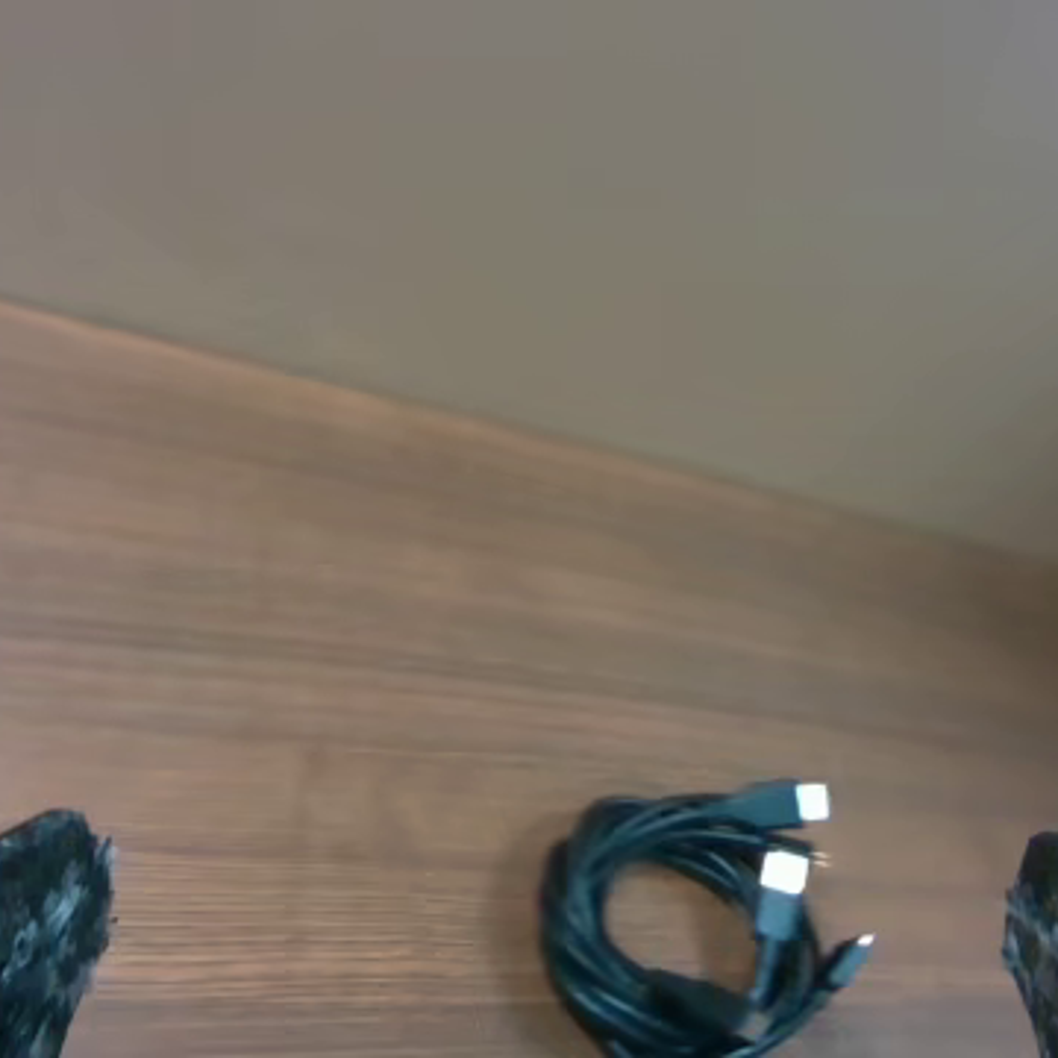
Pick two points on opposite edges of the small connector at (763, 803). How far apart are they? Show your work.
Actual size ≈ 4.8 cm
Opposite edges: (718, 803), (830, 803)
Size in the image = 830 − 718 = 112 px
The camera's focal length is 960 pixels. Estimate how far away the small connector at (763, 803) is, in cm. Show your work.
Distance from the camera = focal length × actual size ÷ size in the image = 960 × 4.8 ÷ 112 = 41.1 cm
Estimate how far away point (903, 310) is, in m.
0.649
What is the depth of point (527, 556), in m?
0.543
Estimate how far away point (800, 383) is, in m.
0.674
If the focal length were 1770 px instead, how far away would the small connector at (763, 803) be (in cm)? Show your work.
Distance from the camera = focal length × actual size ÷ size in the image = 1770 × 4.8 ÷ 112 = 75.9 cm
